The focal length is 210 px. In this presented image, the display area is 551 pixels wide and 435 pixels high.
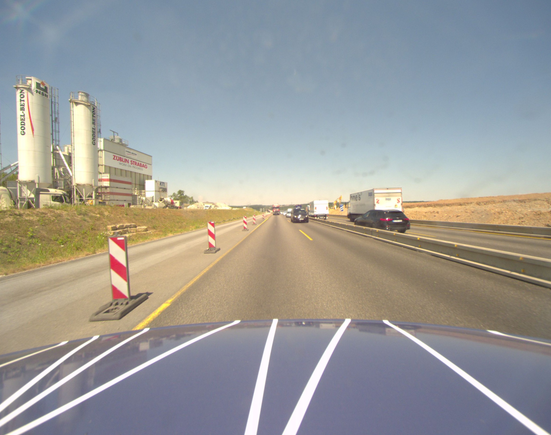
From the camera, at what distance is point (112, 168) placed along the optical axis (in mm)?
47267

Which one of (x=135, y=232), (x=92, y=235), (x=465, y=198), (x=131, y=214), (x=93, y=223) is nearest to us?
(x=92, y=235)

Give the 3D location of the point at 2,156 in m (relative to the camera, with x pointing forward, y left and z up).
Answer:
(27.32, 34.96, 7.82)

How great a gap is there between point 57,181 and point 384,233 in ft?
136

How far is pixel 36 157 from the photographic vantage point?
1070 inches

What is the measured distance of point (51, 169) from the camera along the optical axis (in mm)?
28719

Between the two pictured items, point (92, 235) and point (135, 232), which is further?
point (135, 232)

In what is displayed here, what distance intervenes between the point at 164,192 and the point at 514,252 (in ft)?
218

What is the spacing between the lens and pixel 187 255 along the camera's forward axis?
8498 mm

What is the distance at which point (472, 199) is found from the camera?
45400 millimetres

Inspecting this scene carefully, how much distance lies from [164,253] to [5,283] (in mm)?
4222

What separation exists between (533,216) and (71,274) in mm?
26026

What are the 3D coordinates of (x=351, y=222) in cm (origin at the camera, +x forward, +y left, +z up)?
(2583, -922, -57)

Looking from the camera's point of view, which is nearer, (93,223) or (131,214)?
(93,223)

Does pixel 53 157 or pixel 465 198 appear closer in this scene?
pixel 53 157

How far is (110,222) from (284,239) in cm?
1359

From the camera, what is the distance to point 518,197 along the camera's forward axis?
121ft

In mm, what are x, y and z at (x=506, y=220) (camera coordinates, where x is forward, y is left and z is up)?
(16257, -17570, -240)

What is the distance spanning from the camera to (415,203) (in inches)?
2488

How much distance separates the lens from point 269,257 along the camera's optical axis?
7806 mm

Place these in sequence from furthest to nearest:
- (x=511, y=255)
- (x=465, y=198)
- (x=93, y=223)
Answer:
1. (x=465, y=198)
2. (x=93, y=223)
3. (x=511, y=255)

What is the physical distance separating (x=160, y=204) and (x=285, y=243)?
50.3 metres

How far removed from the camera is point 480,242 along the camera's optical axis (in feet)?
32.0
